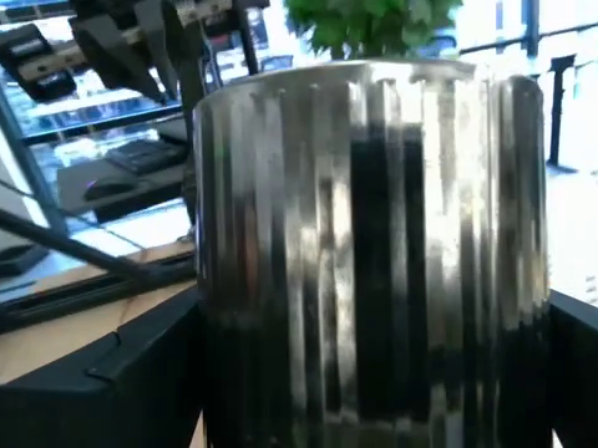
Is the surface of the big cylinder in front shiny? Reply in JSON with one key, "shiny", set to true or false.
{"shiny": true}
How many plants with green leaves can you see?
There is one leafy green plant.
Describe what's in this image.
A shiny, vertically ribbed metal cylinder fills the middle of the view between dark gripper fingers, with a leafy plant, dark metal frames and shelving blurred in the bright background.
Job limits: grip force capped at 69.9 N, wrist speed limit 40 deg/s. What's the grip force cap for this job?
The grip force is capped at 69.9 N.
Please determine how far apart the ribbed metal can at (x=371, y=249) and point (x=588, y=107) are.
522.5 centimeters
